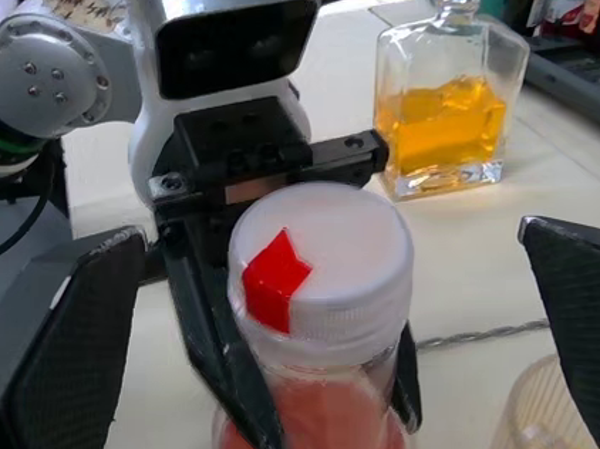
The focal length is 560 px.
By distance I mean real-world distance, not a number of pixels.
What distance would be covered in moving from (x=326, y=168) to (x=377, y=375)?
0.07 meters

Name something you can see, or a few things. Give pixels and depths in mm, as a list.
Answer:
- white cap [317,256]: 104 mm

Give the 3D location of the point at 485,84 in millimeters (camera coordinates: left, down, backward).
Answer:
(-127, -96, -381)

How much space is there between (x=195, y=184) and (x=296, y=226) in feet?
0.19

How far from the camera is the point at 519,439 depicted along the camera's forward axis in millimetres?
188

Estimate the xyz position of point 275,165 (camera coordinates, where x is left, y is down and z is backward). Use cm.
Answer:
(0.7, -1.8, -16.5)

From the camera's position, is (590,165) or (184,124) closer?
(184,124)

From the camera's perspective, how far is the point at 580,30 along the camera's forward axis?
1.802ft

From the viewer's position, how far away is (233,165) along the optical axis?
16.2cm

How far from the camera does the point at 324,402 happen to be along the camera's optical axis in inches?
4.60

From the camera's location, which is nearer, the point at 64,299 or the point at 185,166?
the point at 64,299

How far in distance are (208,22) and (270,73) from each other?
3.7 centimetres

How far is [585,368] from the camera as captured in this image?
0.278 ft

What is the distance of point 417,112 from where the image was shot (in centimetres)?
38.4

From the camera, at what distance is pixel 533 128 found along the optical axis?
1.621 feet

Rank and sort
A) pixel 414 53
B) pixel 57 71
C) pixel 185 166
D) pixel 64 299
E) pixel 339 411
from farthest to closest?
pixel 414 53 > pixel 57 71 > pixel 185 166 > pixel 339 411 > pixel 64 299

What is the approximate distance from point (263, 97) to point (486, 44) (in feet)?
0.82

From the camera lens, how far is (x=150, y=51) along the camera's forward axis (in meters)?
0.13
